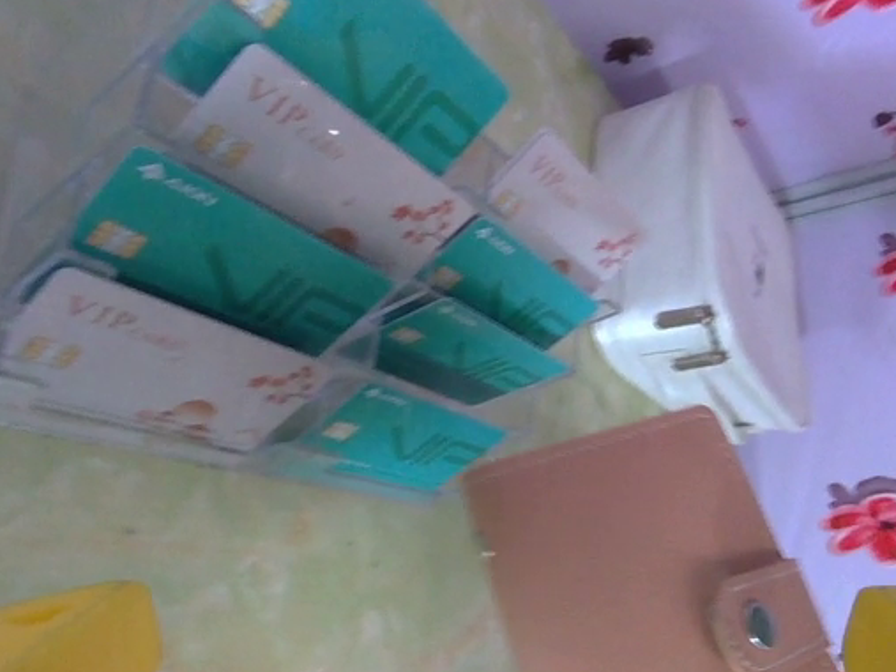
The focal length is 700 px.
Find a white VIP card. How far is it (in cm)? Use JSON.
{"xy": [115, 354], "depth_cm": 18.1}
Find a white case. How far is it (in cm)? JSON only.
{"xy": [706, 331], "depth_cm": 45.1}
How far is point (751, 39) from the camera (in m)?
0.581
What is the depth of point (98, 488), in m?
0.202
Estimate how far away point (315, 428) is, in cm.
24.1
